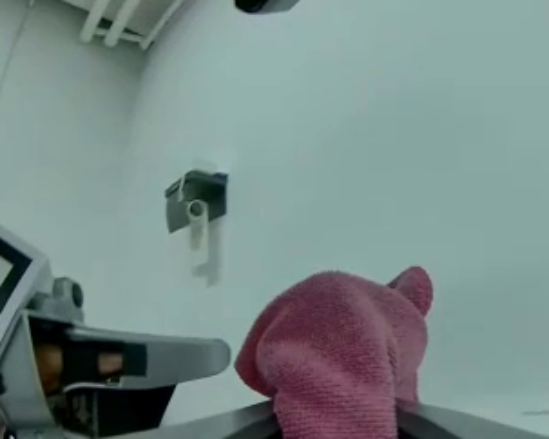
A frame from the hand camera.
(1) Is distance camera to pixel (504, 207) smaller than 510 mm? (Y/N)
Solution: Y
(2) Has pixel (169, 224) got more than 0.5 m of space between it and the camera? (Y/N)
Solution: Y
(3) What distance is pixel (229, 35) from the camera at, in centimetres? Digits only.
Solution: 100
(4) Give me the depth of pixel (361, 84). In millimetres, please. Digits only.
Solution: 508
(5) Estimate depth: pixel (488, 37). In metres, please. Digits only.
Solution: 0.34
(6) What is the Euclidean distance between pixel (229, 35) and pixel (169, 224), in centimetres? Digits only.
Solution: 75
